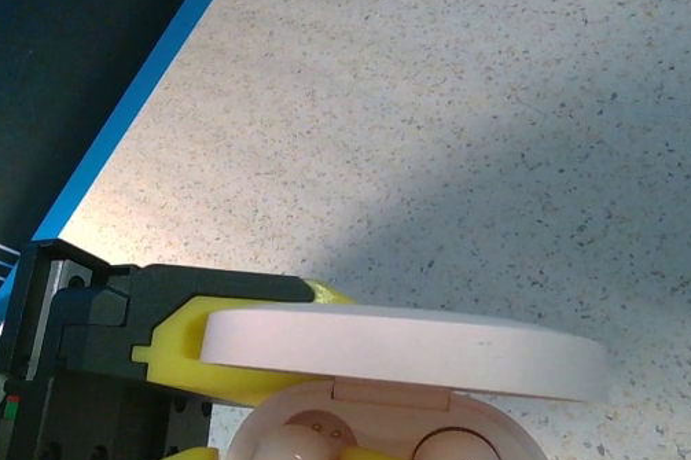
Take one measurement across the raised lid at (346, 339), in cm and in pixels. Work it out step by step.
Real size ≈ 5.4 cm
Endpoints: (206, 325), (606, 367)
Size in pixels = √((606 − 206)² + (367 − 325)²) = 402 px
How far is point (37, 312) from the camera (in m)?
0.128
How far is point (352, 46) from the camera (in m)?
0.444
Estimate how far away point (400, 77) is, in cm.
40.5
